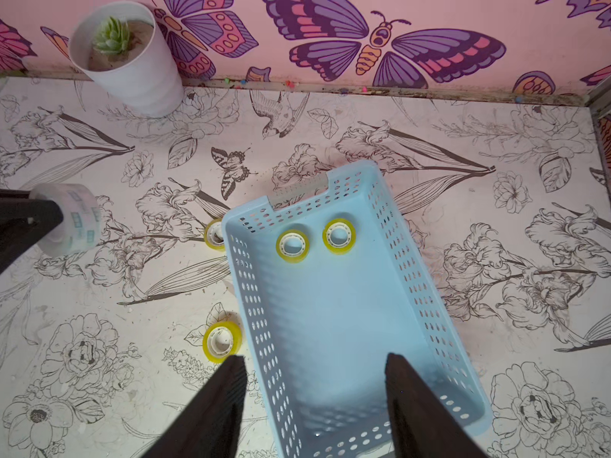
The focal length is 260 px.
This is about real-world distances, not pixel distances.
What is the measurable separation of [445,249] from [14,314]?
65.1 centimetres

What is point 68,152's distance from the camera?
1.557 feet

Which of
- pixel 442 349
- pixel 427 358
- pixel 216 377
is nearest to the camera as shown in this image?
pixel 216 377

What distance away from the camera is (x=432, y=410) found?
6.6 cm

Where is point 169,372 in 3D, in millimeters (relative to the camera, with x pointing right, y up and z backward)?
(-186, -184, -364)

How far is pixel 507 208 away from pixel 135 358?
57.9 centimetres

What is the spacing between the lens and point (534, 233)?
365 mm

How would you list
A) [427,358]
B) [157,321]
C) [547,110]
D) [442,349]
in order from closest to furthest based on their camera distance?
[442,349]
[427,358]
[157,321]
[547,110]

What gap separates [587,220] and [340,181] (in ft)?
1.22

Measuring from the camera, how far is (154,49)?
1.227 ft

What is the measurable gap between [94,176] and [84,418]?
34.3 cm

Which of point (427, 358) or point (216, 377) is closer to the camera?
point (216, 377)

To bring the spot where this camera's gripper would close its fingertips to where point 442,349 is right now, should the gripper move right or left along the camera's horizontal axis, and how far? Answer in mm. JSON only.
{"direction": "right", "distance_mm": 160}

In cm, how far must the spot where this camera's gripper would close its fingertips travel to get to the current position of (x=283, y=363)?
28.4

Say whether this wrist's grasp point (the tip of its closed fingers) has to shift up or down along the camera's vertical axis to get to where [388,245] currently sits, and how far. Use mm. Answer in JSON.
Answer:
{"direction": "up", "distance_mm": 27}

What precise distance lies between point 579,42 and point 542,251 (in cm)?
29.5

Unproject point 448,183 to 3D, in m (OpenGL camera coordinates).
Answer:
(0.227, 0.067, -0.397)

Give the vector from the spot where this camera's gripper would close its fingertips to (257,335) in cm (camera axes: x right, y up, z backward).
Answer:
(-5.9, -6.6, -20.9)

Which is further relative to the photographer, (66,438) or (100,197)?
(100,197)

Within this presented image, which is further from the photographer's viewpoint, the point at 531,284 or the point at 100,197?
the point at 100,197

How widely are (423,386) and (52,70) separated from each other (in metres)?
0.81

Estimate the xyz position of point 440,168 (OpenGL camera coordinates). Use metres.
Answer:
(0.217, 0.091, -0.404)

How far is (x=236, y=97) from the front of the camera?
475mm

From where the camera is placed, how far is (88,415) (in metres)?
0.36

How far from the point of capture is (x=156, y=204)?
1.419ft

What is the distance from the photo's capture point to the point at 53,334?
39.2 centimetres

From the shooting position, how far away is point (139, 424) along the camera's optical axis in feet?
1.15
